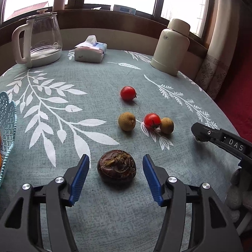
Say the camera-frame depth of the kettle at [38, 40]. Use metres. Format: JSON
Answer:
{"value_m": 0.234}
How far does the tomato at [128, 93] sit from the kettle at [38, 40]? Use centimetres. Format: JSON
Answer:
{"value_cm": 35.7}
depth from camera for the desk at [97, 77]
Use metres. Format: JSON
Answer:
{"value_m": 0.261}
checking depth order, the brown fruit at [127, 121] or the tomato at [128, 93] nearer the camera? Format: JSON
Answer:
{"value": "brown fruit"}
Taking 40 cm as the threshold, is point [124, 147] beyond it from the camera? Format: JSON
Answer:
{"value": false}
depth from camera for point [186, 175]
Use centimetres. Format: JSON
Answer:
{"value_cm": 14.8}
